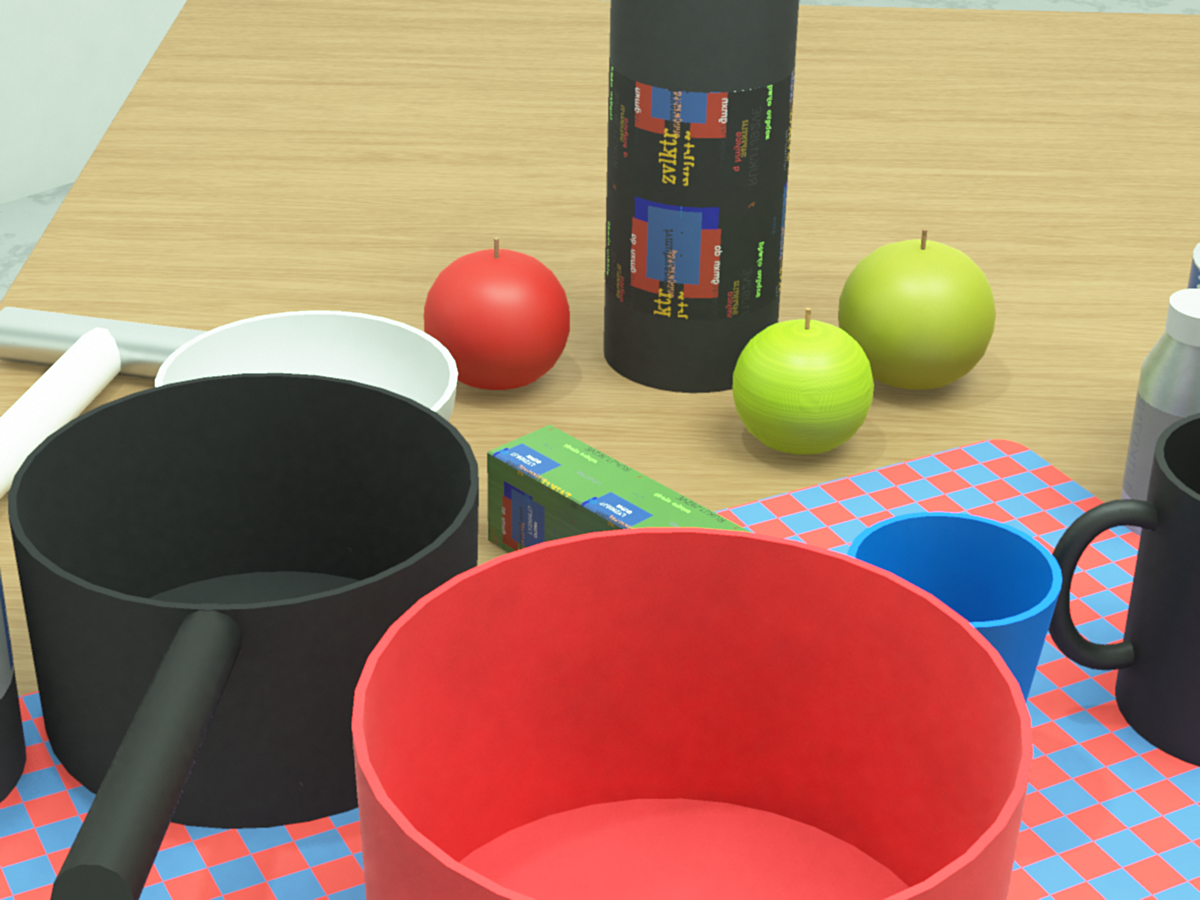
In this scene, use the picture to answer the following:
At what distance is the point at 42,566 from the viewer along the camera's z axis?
28.76 inches

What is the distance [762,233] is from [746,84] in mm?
79

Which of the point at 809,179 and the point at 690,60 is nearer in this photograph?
the point at 690,60

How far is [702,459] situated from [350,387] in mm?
208

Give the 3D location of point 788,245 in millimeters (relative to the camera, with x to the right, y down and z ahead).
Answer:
(106, -115, 1205)

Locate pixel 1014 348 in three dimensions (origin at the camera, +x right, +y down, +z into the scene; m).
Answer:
(0.213, -0.052, 1.098)

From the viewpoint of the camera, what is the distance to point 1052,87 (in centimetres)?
143.9

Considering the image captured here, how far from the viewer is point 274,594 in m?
0.880

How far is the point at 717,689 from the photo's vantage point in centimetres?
74.5

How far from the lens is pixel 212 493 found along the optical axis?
0.872 meters

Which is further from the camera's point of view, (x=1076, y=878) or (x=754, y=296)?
(x=754, y=296)

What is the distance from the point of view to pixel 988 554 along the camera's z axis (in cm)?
77.4

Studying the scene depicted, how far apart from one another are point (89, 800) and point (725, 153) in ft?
1.376

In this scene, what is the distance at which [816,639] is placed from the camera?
2.370 feet

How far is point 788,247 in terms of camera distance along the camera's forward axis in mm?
1203

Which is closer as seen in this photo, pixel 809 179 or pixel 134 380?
pixel 134 380

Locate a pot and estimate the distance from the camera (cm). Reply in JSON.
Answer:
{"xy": [225, 533], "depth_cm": 88.2}

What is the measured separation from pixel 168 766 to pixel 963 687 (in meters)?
0.248
